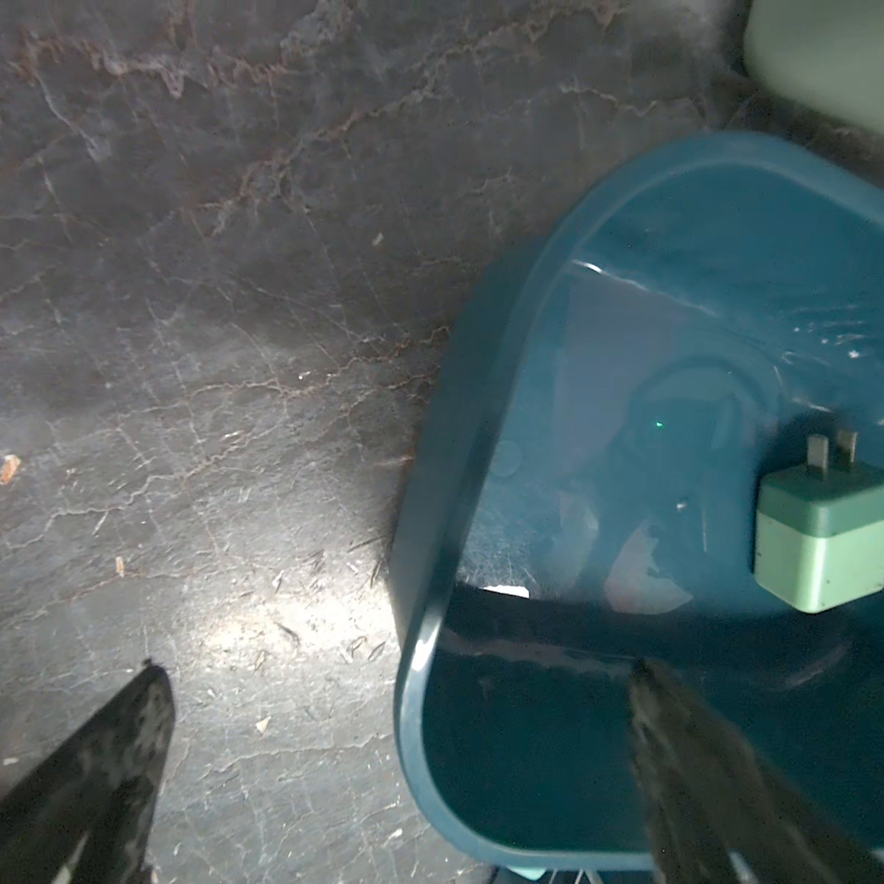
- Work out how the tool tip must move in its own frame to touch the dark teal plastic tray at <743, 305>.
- 121 mm right; 47 mm up; 109 mm forward
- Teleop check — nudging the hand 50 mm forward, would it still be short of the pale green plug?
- yes
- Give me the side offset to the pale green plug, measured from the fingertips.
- 154 mm right
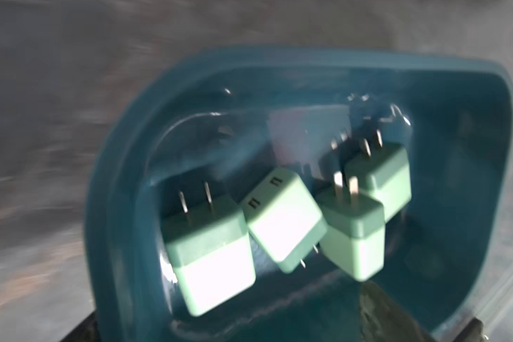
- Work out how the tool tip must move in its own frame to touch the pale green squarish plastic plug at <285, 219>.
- 24 mm right; 3 mm up; 51 mm forward
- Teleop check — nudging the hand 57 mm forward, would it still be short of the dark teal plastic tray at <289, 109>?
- yes
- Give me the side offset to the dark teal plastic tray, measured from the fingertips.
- 28 mm right
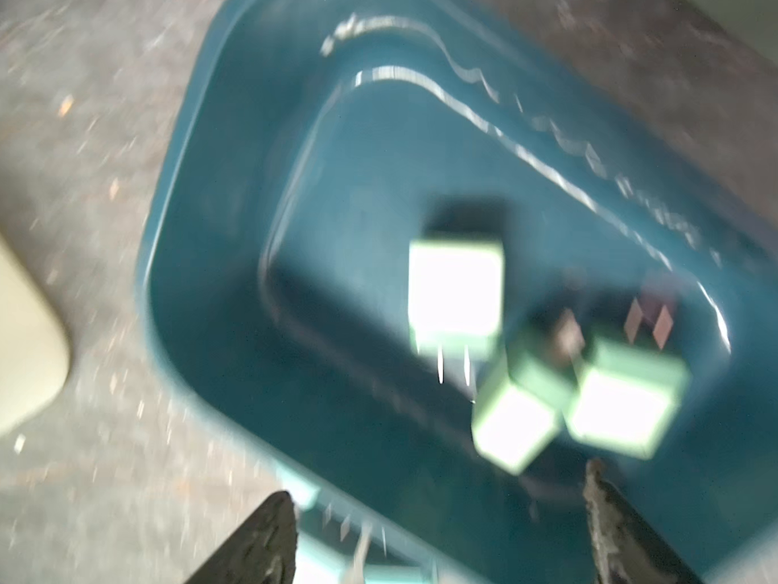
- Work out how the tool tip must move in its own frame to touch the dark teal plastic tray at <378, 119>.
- 29 mm left; 83 mm up; 130 mm forward
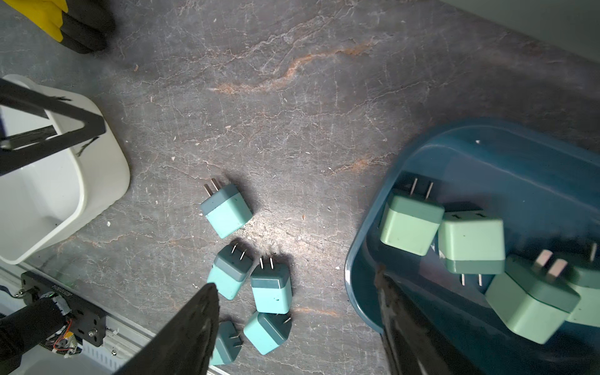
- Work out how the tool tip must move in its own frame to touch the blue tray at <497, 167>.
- 176 mm right; 18 mm up; 110 mm forward
